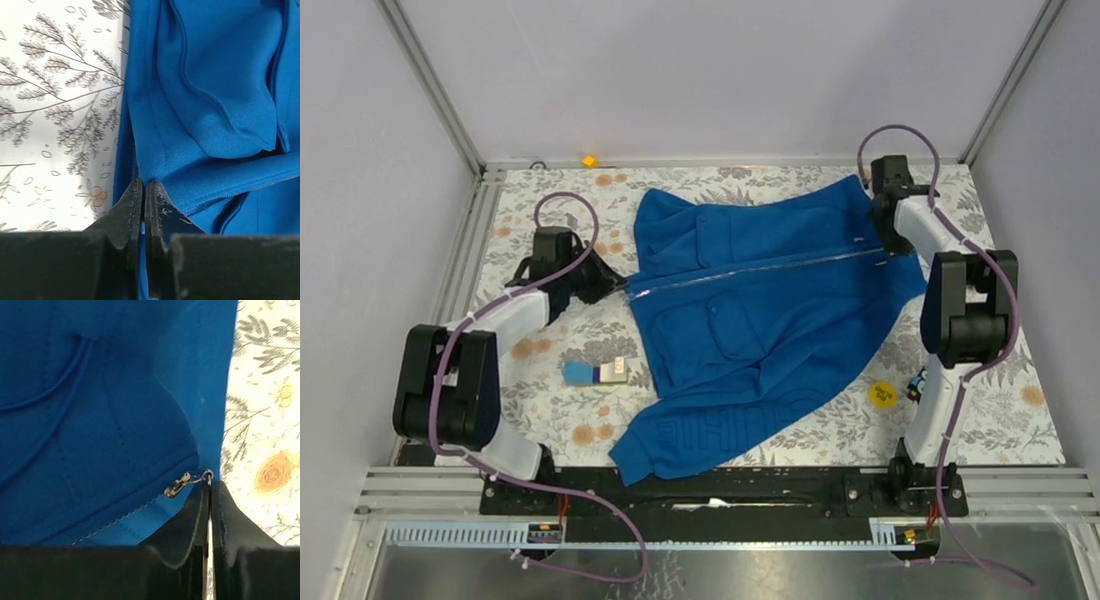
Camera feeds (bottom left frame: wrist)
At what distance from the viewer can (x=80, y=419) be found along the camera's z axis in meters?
0.17

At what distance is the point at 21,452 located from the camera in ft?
0.57

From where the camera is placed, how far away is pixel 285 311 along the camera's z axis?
0.20 metres

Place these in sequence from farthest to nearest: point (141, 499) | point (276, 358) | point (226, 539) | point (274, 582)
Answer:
point (276, 358) > point (141, 499) > point (226, 539) > point (274, 582)

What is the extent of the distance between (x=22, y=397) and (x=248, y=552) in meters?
0.15

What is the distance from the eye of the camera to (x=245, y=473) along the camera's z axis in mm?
253

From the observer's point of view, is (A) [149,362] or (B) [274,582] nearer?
(B) [274,582]

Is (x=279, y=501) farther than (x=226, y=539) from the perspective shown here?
Yes

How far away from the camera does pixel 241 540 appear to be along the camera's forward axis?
77mm

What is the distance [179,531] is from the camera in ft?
0.28

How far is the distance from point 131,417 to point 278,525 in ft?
0.66

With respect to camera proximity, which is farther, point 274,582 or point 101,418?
point 101,418

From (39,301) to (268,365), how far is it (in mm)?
142

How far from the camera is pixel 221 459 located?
23.8 cm

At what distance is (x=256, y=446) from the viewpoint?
245mm

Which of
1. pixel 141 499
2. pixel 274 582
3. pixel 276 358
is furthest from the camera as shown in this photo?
pixel 276 358

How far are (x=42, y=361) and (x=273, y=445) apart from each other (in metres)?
0.17

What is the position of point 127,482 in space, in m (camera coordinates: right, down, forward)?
(-0.011, 0.017, 0.184)

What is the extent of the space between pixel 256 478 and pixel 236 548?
200mm

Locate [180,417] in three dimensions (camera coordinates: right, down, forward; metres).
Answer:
(0.017, -0.018, 0.182)

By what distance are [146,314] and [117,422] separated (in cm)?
5.5

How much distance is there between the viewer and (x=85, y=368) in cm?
16.7

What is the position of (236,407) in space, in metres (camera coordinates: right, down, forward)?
(0.060, -0.029, 0.223)
